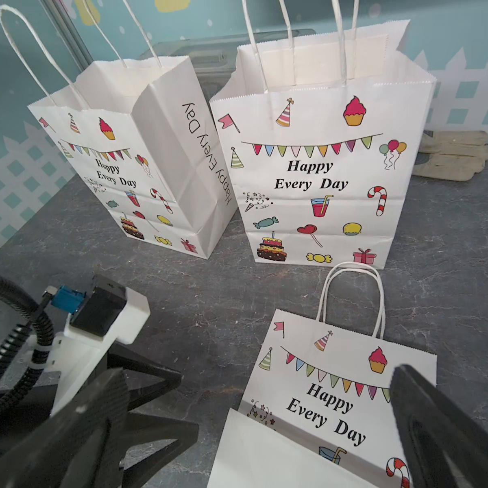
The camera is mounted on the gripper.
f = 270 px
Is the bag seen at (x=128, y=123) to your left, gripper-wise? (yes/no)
Yes.
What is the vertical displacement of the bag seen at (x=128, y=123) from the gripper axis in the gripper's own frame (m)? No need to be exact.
0.06 metres up.
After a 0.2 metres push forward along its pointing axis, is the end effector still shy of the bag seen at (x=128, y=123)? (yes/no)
Yes.
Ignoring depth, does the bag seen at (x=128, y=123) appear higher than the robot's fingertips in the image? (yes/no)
Yes.
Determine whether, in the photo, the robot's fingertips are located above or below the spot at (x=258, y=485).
Above.
